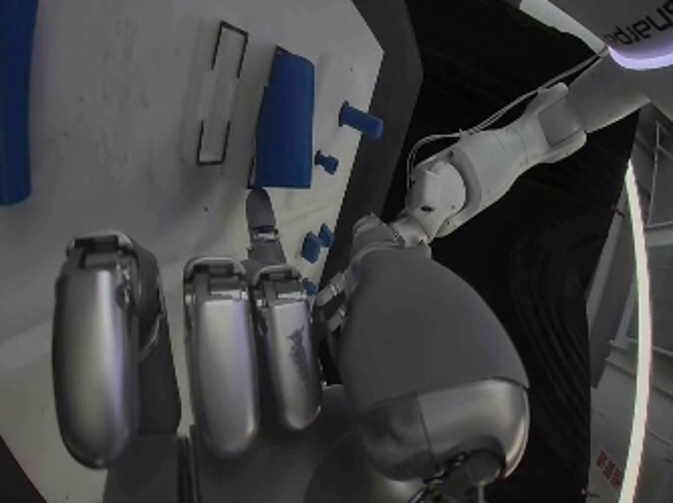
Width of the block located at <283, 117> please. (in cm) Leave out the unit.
3.0

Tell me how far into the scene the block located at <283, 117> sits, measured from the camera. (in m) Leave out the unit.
0.137

